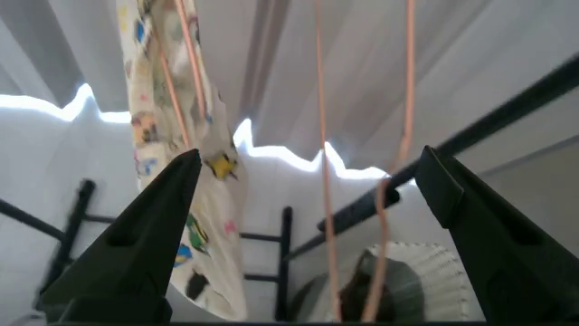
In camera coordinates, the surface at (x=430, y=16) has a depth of 636mm.
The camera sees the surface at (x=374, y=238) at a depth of 1199mm.
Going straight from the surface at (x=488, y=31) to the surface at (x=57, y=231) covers 1223mm.
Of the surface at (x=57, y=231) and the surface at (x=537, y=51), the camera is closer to the surface at (x=537, y=51).
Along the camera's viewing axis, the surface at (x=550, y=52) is 683mm out.
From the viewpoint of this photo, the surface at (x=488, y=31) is 651mm away.
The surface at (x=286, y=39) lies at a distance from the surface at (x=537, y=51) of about 603mm.
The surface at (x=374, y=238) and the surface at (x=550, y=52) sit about 819mm from each other.
